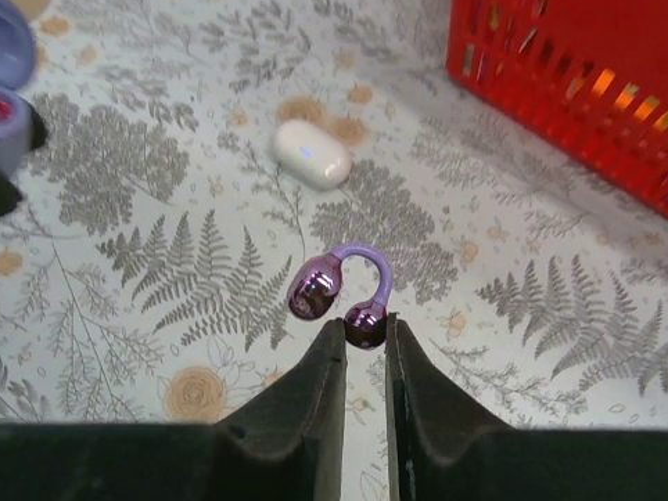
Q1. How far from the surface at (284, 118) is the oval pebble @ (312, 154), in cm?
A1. 5.9 centimeters

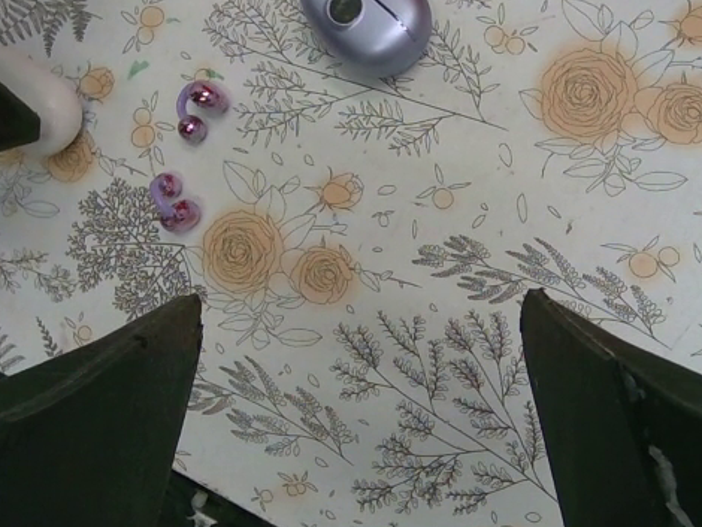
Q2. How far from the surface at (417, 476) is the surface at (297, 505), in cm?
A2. 5.7 centimeters

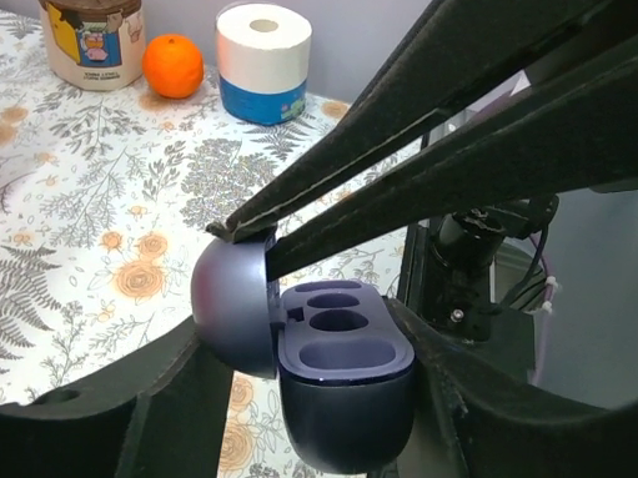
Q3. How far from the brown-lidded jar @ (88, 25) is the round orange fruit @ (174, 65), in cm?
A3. 10.1 centimeters

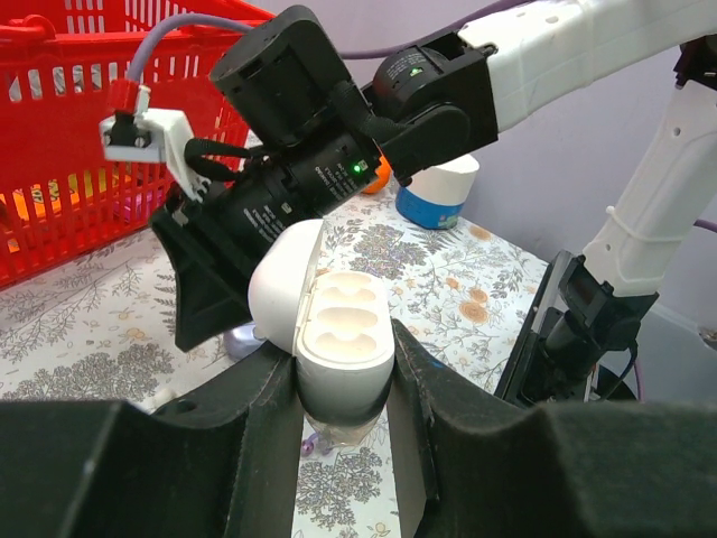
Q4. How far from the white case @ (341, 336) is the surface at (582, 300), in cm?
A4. 43.9 centimeters

